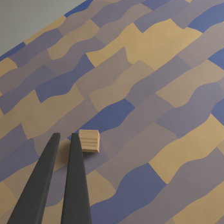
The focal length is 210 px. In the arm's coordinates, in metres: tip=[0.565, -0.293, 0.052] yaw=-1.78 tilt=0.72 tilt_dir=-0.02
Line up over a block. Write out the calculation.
Block: at (90, 140)
Where the gripper would land if lowered vertically: (88, 155)
Gap right in the image ≈ 0.005 m
Gap up in the image ≈ 0.013 m
Image right, in the arm's axes = (cos(yaw), sin(yaw)) = (cos(-1.78), sin(-1.78)) = (-0.208, -0.978)
Image up, in the arm's axes = (-sin(yaw), cos(yaw)) = (0.978, -0.208)
Move = gap right * image right + gap up * image up = 0.005 * (-0.208, -0.978) + 0.013 * (0.978, -0.208) = (0.012, -0.008) m
Target = tip + move = (0.565, -0.293) + (0.012, -0.008) = (0.577, -0.301) m
Length of the move = sqrt(0.012^2 + (-0.008)^2) = 0.014 m
Lined up to begin with (within 0.02 m)? 0.014 < 0.02, so yes
